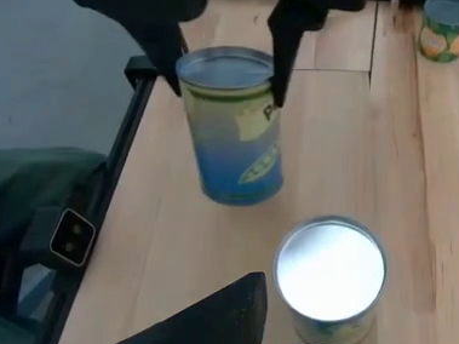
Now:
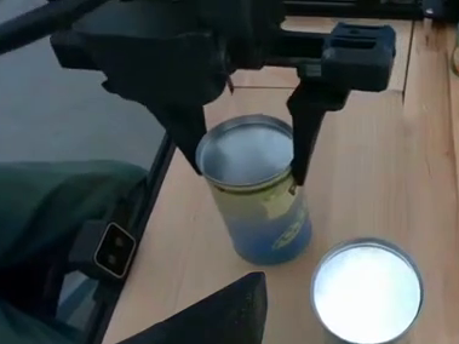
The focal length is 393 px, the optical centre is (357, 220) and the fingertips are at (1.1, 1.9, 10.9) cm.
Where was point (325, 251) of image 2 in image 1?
[291, 225]
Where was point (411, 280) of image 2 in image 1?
[375, 257]
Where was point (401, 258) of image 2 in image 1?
[366, 236]
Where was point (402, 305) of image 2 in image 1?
[366, 282]
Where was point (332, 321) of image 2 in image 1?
[295, 299]
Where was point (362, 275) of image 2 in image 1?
[327, 251]
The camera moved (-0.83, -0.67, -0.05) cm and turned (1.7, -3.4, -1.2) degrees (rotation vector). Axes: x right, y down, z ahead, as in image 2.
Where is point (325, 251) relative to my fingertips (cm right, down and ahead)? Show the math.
In image 1: (291, 225)
Lens distortion: small, but the shift is too small to rely on once the turn is undone
Estimated depth ~ 35.7 cm
Right of the camera = (x - centre x) * depth / focal length = (325 - 357) * 35.7 / 393 = -2.9 cm
Down from the camera = (y - centre y) * depth / focal length = (251 - 220) * 35.7 / 393 = 2.8 cm
From the fingertips = (right, down, depth) - fingertips = (-2.9, 2.8, 35.7) - (1.1, 1.9, 10.9) = (-4.0, 0.9, 24.8) cm
If I closed now, would that point be between the fingertips? no
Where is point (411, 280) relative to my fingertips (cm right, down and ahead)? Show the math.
In image 1: (375, 257)
Lens distortion: small
With the camera's turn undone = (375, 257) rotated by (-1.7, 3.4, 1.2) degrees = (398, 270)
Shift in x = 398 - 411 = -13 px
Pixels from centre = 398 - 357 = 41 px
Depth = (focal length * move right - pixels from centre * move ahead) / shift = (393 * (-0.83) - 41 * (-0.05)) / (-13) = (-326.19 - (-2.05)) / (-13) = -324.14 / (-13) = 24.9 cm
Right of the camera = (x - centre x) * depth / focal length = (411 - 357) * 24.9 / 393 = 3.4 cm
Down from the camera = (y - centre y) * depth / focal length = (280 - 220) * 24.9 / 393 = 3.8 cm
From the fingertips = (right, down, depth) - fingertips = (3.4, 3.8, 24.9) - (1.1, 1.9, 10.9) = (2.3, 1.9, 14.0) cm
If I closed now, would that point be between the fingertips? no
